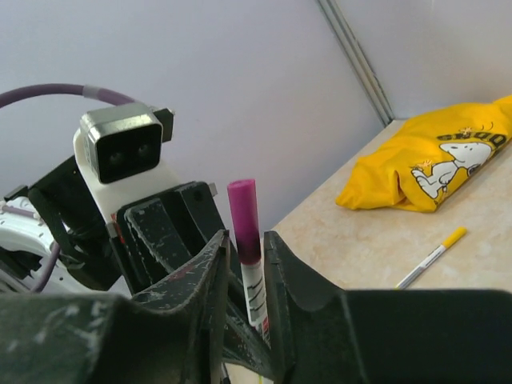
Prompt: Quick check: width of the purple cap at pixel (x=242, y=190), in cm?
Response: 1.1

Prompt: The yellow cap at pixel (x=461, y=231) — depth, in cm?
Response: 45.9

Prompt: For this image, determine the depth of the purple cap at pixel (x=242, y=190). In cm, please.
Response: 12.9

